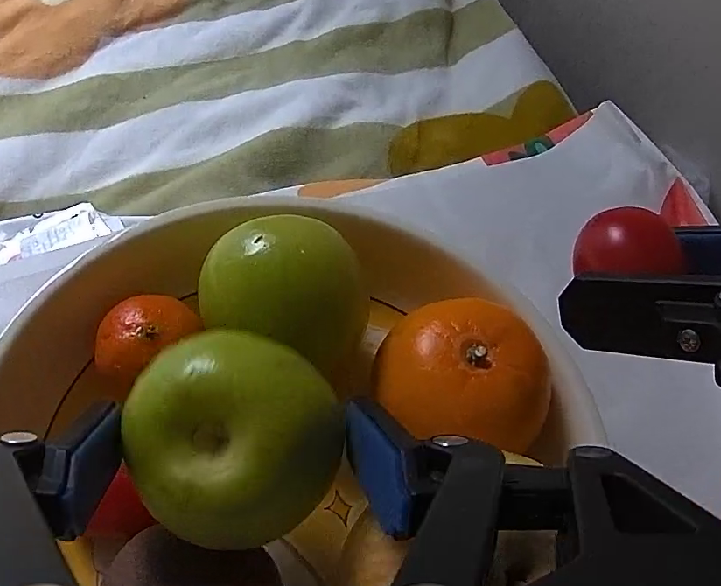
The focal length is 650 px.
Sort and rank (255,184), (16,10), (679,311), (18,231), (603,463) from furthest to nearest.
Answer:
(16,10) → (255,184) → (18,231) → (679,311) → (603,463)

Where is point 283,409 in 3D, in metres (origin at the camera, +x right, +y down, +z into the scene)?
(-0.015, 0.023, 0.127)

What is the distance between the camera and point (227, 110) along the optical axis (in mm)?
545

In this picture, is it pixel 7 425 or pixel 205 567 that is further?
pixel 7 425

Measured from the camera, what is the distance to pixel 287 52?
0.607 m

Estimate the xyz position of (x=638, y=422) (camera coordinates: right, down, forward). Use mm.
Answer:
(116, 53, 248)

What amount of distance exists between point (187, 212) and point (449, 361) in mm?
100

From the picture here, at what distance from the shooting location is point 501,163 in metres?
0.316

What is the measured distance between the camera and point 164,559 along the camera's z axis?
0.487 ft

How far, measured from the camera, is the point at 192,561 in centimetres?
14.9

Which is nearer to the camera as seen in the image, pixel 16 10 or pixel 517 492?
pixel 517 492

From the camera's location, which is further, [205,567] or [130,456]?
[205,567]

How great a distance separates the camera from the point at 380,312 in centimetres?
24.0

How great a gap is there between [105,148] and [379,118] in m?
0.241

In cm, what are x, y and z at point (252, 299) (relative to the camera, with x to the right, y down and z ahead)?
(-3.1, 0.2, 18.7)

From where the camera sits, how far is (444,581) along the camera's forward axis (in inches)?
2.74

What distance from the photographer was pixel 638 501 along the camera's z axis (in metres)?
0.093

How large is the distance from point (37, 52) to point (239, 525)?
0.586 metres

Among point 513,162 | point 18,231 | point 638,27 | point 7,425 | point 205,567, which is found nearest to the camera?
point 205,567

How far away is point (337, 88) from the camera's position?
1.896 ft

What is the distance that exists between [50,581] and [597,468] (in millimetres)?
80

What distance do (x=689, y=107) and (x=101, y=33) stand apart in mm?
685

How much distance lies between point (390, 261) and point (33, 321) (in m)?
0.124
